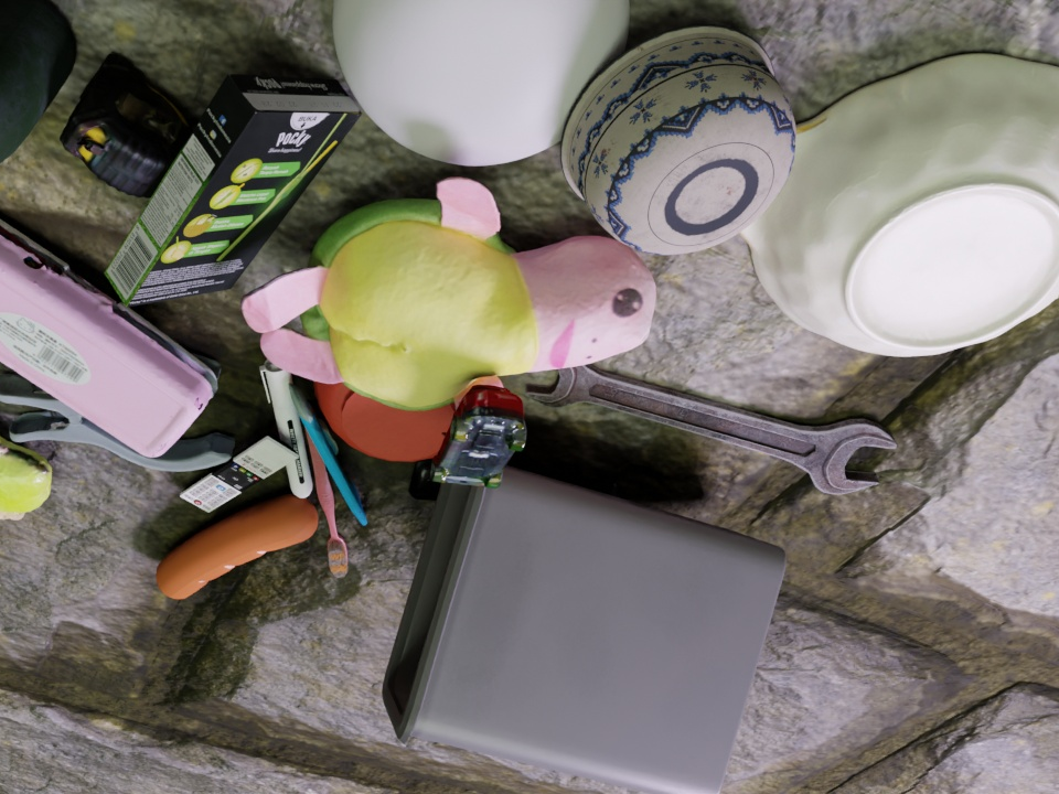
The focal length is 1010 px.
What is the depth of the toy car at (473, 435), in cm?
59.0
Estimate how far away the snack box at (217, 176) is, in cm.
55.0
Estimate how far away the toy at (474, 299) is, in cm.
58.8
